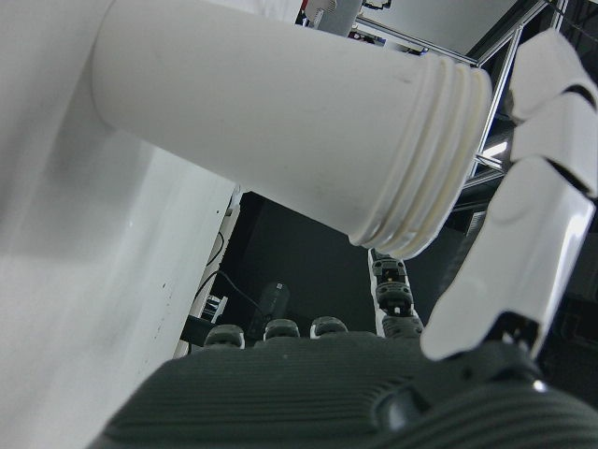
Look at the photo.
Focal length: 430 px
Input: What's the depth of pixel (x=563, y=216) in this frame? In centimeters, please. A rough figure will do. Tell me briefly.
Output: Measured from the camera, pixel (x=563, y=216) is 7 centimeters away.
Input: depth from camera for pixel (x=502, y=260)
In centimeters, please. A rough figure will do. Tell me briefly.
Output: The depth of pixel (x=502, y=260) is 8 centimeters.
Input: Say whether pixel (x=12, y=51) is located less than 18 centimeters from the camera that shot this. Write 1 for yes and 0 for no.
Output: 1
